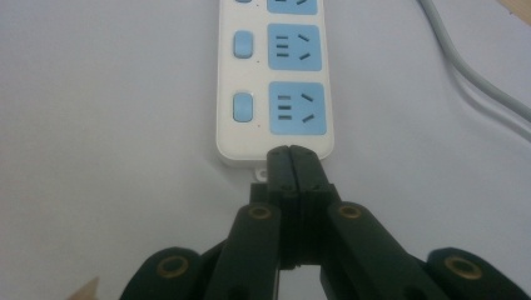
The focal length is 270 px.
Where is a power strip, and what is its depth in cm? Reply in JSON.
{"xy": [273, 80], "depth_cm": 16.9}
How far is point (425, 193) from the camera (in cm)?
19.2
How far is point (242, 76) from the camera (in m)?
0.168
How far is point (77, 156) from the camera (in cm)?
17.6
